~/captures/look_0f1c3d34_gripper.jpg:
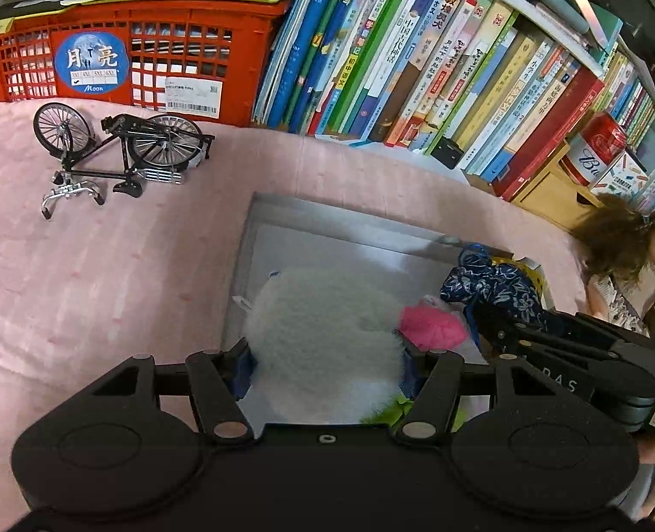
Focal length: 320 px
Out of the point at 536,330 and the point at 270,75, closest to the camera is the point at 536,330.
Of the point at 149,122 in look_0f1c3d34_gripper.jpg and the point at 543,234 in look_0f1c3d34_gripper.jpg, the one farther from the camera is the point at 543,234 in look_0f1c3d34_gripper.jpg.
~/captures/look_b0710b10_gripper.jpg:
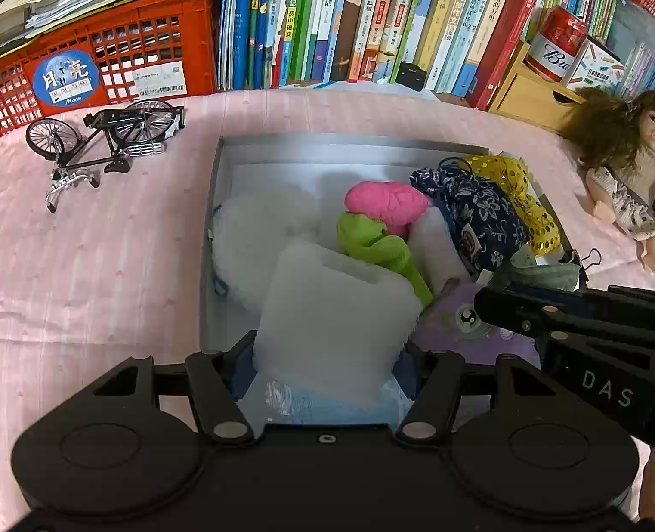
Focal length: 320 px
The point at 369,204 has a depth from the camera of 17.1 cm.
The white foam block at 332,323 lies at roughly 12.6 cm from the camera.
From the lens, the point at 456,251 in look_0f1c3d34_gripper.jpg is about 26.8 cm away.
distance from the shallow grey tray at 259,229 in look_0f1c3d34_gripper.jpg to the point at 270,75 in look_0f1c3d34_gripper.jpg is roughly 15.9 cm
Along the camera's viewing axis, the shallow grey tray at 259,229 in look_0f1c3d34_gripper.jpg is 23.3 cm out.
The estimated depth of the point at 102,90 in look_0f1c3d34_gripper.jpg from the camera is 23.5 cm.
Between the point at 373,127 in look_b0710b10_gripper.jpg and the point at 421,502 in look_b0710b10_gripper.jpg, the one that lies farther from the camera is the point at 373,127 in look_b0710b10_gripper.jpg.
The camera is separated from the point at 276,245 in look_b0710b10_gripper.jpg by 18.2 cm.
